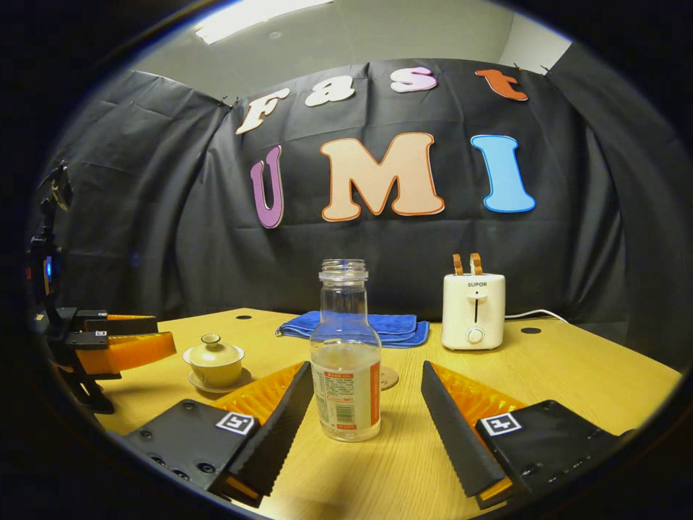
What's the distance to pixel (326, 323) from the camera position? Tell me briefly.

17.3 cm, roughly.

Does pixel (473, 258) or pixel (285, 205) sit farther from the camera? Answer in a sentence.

Pixel (285, 205) is the more distant one.

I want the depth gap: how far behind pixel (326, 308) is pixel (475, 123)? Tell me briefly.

35.0 cm behind.

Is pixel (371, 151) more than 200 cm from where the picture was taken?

No

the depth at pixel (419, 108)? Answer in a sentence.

Pixel (419, 108) sits about 60.0 cm away.

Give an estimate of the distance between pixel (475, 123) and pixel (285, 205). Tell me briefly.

Estimated: 72.8 cm.

